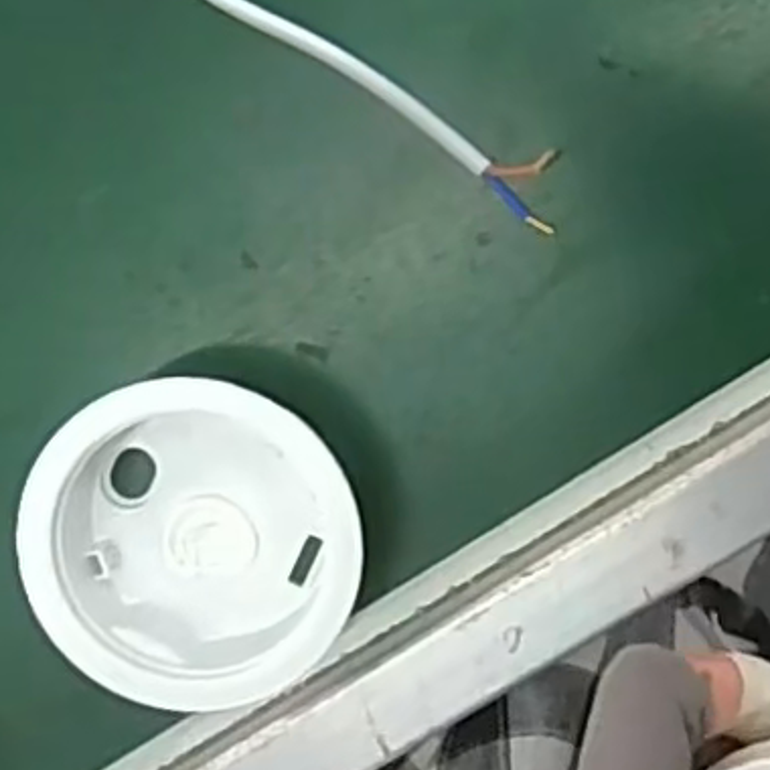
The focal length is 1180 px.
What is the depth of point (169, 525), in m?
0.249
